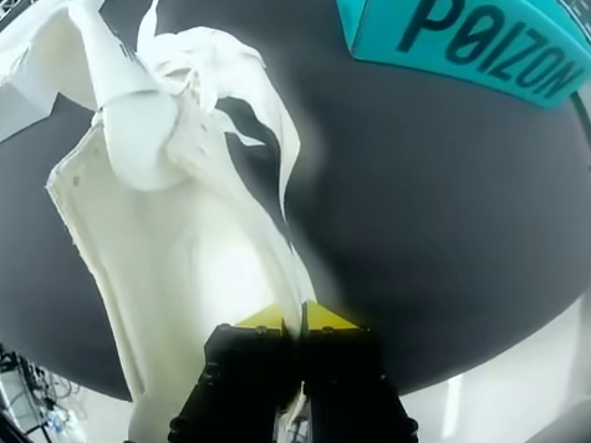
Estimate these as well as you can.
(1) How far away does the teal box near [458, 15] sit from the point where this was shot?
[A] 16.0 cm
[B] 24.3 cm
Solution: [A] 16.0 cm
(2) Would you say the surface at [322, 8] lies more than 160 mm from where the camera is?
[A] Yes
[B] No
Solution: [A] Yes
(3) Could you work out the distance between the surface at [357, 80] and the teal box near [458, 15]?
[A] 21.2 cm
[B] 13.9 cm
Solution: [B] 13.9 cm
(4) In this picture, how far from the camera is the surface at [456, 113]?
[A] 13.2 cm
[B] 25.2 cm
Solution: [B] 25.2 cm
